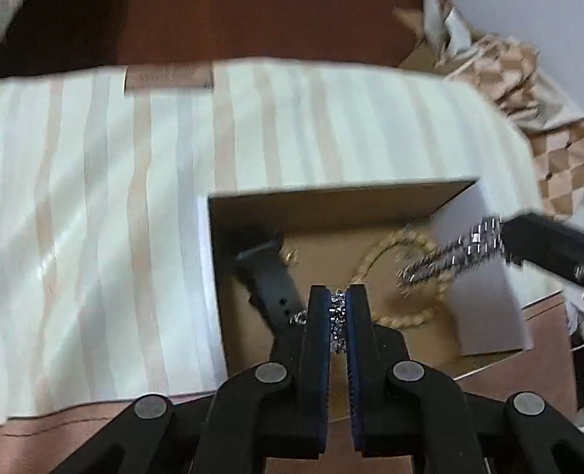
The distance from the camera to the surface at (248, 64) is 30.9 cm.
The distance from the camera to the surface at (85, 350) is 20.8 cm.
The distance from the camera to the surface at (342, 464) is 22.8 cm.
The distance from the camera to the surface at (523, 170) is 32.6 cm.
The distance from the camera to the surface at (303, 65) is 32.3 cm.
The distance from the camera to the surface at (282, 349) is 9.6 cm.
